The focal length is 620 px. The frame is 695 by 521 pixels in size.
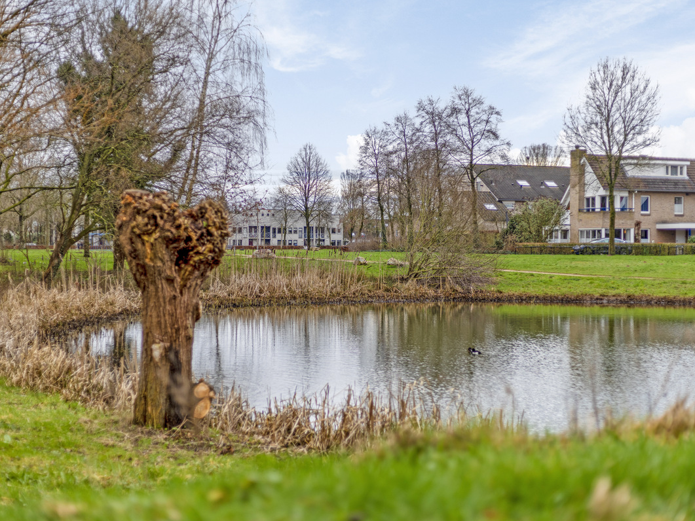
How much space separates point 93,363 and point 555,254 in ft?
122

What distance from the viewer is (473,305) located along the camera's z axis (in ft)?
86.9

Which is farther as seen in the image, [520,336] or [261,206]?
[261,206]

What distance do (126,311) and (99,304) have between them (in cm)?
119

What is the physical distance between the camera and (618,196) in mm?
52293

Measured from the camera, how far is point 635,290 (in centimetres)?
2758

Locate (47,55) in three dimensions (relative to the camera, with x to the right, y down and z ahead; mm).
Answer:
(-7526, -5137, 15612)

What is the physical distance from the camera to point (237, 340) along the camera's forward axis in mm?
17251

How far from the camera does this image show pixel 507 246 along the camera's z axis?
1699 inches

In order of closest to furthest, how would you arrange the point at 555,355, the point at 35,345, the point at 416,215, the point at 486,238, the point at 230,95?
the point at 35,345, the point at 555,355, the point at 230,95, the point at 416,215, the point at 486,238

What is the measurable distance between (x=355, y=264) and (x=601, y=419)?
22342mm

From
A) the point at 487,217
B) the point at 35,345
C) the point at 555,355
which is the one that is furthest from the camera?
the point at 487,217

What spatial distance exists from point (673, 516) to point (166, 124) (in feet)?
65.7

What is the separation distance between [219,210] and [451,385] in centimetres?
613

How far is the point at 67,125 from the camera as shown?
13.6 m

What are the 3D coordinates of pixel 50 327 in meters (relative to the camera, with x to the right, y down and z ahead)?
(-7.55, 1.71, 15.81)

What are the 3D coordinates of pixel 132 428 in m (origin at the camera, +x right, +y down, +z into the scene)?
(-2.47, 1.93, 7.14)

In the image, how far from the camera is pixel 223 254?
7511 mm

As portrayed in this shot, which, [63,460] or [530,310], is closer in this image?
[63,460]

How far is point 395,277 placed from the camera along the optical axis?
28.9 m

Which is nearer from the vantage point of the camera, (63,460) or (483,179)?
(63,460)

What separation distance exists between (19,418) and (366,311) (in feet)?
58.3

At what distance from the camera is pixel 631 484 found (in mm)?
1889
